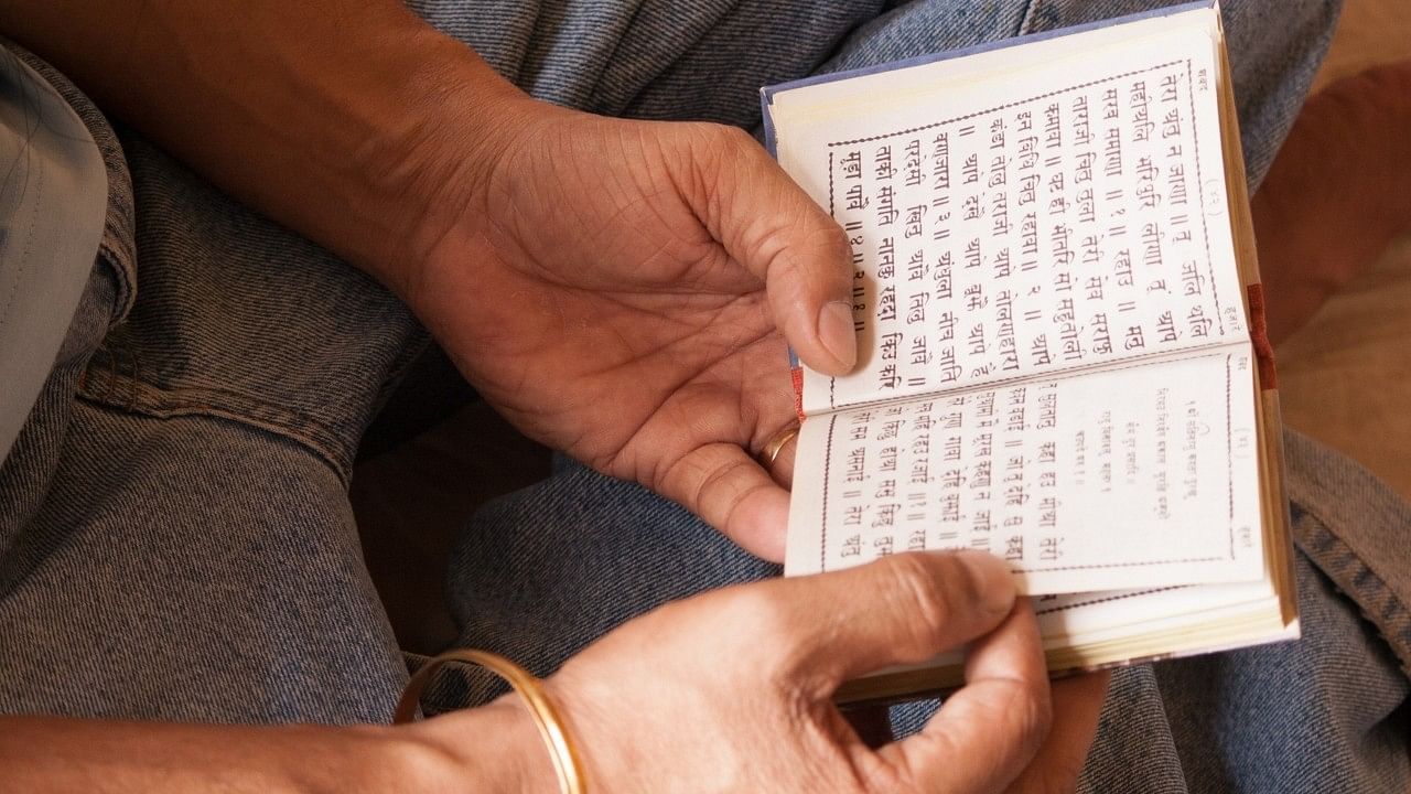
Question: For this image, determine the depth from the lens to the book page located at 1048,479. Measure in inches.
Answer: about 18.2 inches

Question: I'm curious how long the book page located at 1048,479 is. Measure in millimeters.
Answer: about 120 millimeters

